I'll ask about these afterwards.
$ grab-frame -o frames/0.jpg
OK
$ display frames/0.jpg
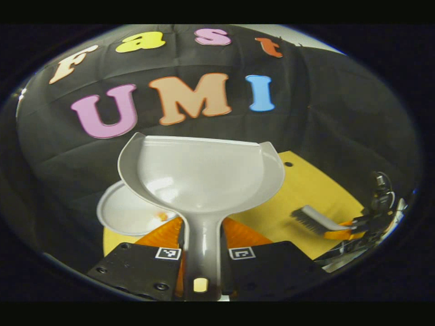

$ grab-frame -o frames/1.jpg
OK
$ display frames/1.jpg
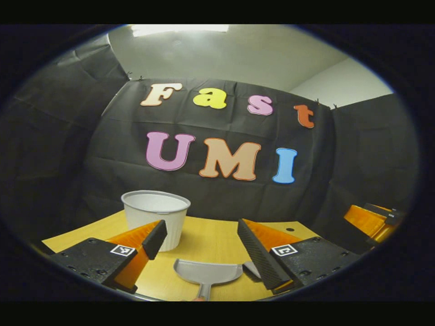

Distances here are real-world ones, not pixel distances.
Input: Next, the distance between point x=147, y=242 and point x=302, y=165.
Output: Approximately 92.0 centimetres.
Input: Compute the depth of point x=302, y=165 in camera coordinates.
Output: Approximately 79.3 centimetres.
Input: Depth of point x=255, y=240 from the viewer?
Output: Approximately 9.4 centimetres.
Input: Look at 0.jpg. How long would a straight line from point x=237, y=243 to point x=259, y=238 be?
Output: Approximately 1.9 centimetres.
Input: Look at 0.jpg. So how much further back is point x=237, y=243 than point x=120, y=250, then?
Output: Approximately 3.2 centimetres.
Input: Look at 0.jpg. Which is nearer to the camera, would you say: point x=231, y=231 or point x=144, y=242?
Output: Point x=144, y=242.
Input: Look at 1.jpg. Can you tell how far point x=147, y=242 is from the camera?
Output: Approximately 8.8 centimetres.
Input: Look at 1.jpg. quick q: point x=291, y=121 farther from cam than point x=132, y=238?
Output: Yes.
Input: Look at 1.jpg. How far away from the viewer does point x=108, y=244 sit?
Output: Approximately 5.9 centimetres.
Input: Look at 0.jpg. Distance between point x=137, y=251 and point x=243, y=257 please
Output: Approximately 6.3 centimetres.
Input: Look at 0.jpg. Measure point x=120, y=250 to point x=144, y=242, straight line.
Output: Approximately 2.3 centimetres.
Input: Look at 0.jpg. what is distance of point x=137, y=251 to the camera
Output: Approximately 6.0 centimetres.
